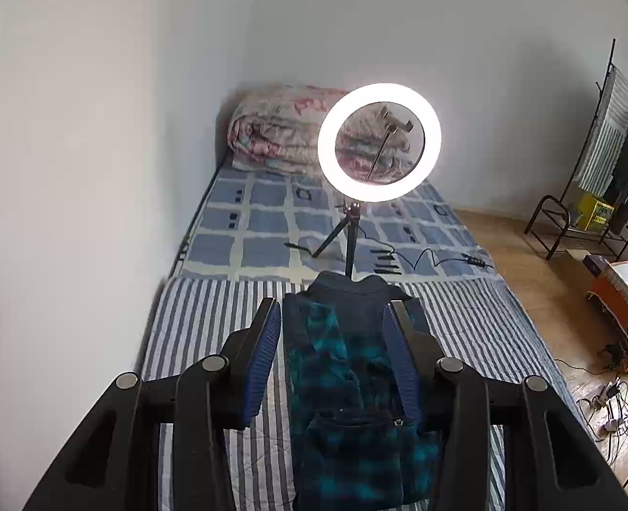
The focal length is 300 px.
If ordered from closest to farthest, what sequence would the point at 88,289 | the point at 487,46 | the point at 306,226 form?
1. the point at 88,289
2. the point at 306,226
3. the point at 487,46

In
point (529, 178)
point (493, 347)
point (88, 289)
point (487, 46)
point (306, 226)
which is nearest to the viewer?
point (88, 289)

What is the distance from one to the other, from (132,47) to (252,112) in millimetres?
785

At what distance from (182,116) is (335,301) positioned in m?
0.598

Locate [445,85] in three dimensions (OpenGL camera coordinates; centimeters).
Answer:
(78.5, 101.1, -145.6)

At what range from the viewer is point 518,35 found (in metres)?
1.170

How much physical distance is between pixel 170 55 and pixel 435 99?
5.152ft

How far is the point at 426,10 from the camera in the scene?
1.157 metres

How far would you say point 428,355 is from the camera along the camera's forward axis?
3.38 inches

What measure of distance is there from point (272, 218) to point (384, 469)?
787mm

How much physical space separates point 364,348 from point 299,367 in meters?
0.145

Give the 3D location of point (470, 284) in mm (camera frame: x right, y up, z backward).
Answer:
(499, -99, -865)

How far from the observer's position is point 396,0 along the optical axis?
1.129 m

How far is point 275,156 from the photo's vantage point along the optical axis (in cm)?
114.4

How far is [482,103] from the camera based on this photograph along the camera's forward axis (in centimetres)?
152.0

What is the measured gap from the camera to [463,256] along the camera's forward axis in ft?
3.251

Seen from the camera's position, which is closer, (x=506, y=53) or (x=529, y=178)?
(x=506, y=53)

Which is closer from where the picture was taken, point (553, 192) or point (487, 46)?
point (487, 46)

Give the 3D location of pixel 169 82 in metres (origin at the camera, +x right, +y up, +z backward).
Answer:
(-0.317, 0.361, -0.507)

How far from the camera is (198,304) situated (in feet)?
2.129

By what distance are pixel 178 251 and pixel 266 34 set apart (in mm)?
1241

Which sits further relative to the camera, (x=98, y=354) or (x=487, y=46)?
(x=487, y=46)

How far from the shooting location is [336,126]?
21.79 inches
